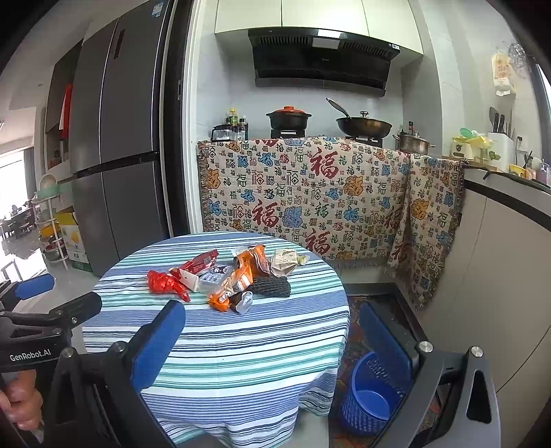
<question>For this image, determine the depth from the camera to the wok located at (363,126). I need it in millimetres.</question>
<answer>889 mm.</answer>
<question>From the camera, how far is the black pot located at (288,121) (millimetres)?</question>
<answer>979 mm.</answer>
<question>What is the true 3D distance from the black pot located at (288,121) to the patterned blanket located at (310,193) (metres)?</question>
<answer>0.438 m.</answer>
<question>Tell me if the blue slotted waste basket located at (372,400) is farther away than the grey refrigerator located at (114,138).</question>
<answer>No.</answer>
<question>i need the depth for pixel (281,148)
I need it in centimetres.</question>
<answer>80.5 cm.</answer>
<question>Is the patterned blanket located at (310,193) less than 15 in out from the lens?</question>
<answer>No.</answer>
